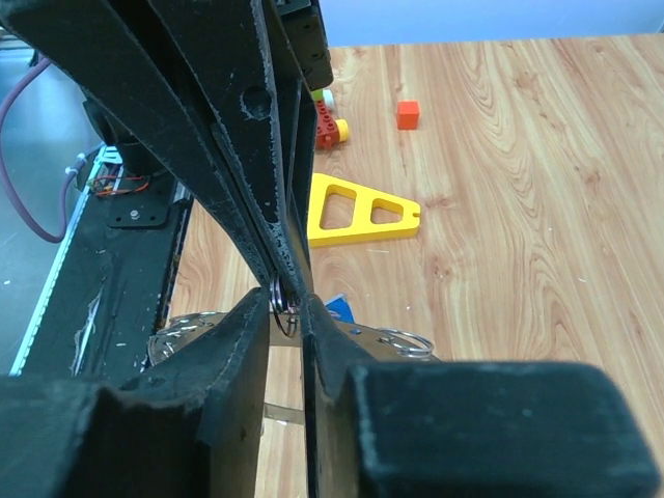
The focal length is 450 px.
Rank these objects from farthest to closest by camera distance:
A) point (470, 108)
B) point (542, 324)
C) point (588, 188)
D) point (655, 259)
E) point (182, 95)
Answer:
point (470, 108)
point (588, 188)
point (655, 259)
point (542, 324)
point (182, 95)

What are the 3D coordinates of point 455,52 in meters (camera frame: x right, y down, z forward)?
(0.186, -0.296, 0.680)

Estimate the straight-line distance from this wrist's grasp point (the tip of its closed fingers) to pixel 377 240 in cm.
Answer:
34.1

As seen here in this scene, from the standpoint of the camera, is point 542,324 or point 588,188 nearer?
point 542,324

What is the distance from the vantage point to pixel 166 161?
121 mm

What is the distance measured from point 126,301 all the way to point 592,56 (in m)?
0.710

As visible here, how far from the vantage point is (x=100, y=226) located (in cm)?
49.4

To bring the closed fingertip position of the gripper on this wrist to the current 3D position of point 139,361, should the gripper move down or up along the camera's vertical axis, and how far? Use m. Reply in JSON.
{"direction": "down", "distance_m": 0.089}

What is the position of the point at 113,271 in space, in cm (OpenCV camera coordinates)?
(-23.4, 2.4, 46.0)

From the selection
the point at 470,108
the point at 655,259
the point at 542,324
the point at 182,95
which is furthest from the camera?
the point at 470,108

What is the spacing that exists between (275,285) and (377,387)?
0.119 metres

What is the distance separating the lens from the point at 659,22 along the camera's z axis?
731 millimetres

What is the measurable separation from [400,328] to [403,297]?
0.034 metres

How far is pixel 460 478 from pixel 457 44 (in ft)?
2.499

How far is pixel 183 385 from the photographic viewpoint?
7.2 cm

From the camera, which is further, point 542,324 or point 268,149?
point 542,324

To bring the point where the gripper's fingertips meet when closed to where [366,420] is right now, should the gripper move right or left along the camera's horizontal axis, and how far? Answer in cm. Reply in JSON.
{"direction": "right", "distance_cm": 1.9}

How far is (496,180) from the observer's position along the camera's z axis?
1.742 feet

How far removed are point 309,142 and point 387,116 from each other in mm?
457

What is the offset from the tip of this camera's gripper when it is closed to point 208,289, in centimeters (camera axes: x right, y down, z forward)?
(-11.2, 2.5, 30.2)

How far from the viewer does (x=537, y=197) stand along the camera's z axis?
20.27 inches

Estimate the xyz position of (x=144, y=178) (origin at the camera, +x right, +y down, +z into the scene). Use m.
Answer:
(-0.229, -0.086, 0.528)

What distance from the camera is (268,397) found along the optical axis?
389 mm

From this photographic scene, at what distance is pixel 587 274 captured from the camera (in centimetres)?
45.8

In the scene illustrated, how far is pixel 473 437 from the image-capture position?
3.1 centimetres

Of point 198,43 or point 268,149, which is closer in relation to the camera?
point 198,43

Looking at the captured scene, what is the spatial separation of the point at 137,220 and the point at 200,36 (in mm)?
443
